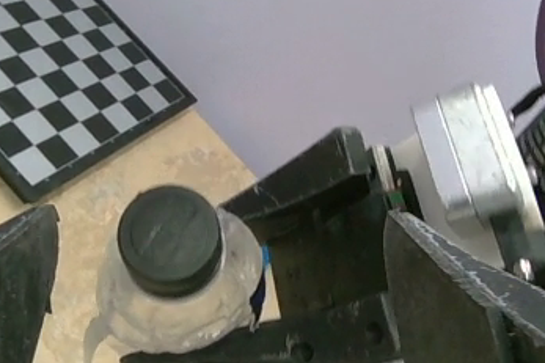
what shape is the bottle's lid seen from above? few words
Round, like a disc
Should the hand be moved left or right to match up with the black cap at column 168, row 239?
Left.
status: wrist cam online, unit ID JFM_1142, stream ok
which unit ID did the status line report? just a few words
JFM_1142
How far must the end effector move forward until its tips are level with the black cap at column 168, row 239, in centimeters?
1.0 cm.
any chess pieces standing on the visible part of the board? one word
No
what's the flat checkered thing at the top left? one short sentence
It's a chessboard with a dark border.
